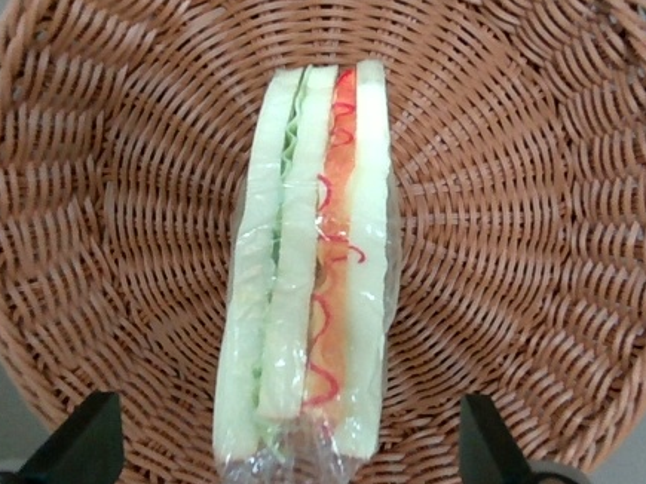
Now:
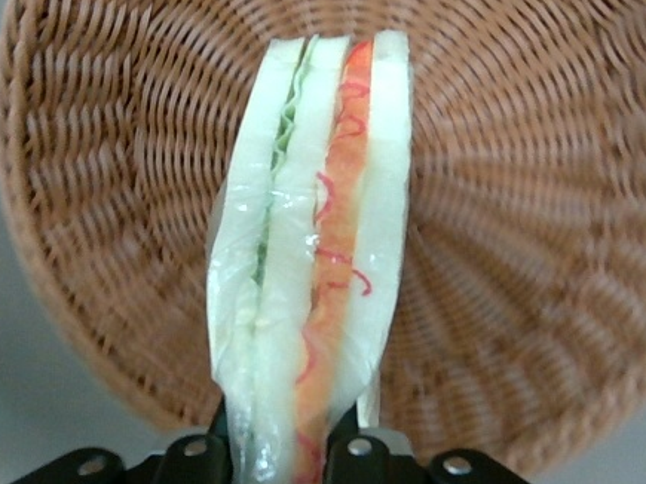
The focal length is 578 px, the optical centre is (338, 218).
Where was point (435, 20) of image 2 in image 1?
[407, 90]
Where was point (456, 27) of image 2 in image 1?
[427, 98]
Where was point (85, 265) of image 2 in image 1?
[51, 320]
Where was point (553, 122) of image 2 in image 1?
[516, 189]
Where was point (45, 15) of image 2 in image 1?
[21, 74]
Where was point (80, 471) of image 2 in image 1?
on the gripper
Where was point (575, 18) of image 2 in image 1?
[537, 94]
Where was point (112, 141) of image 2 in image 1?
[81, 195]
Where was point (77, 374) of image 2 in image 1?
[33, 431]
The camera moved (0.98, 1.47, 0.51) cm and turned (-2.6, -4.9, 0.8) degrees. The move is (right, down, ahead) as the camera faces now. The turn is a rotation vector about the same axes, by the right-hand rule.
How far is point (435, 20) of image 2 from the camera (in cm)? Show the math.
In image 1: (407, 90)
Lens distortion: small
Without the rotation = (407, 90) rotated by (2.6, 4.9, -0.8) degrees = (457, 59)
Shift in y = 59 - 20 = 39 px
Pixels from centre = 59 - 218 = -159 px
Depth = (focal length * move down - pixels from centre * move ahead) / shift = (578 * 1.47 - (-159) * 0.51) / 39 = (849.66 - (-81.09)) / 39 = 930.75 / 39 = 23.9 cm
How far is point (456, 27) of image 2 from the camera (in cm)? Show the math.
In image 1: (427, 98)
Lens distortion: small
Without the rotation = (427, 98) rotated by (2.6, 4.9, -0.8) degrees = (478, 66)
Shift in y = 66 - 27 = 39 px
Pixels from centre = 66 - 218 = -152 px
Depth = (focal length * move down - pixels from centre * move ahead) / shift = (578 * 1.47 - (-152) * 0.51) / 39 = (849.66 - (-77.52)) / 39 = 927.18 / 39 = 23.8 cm
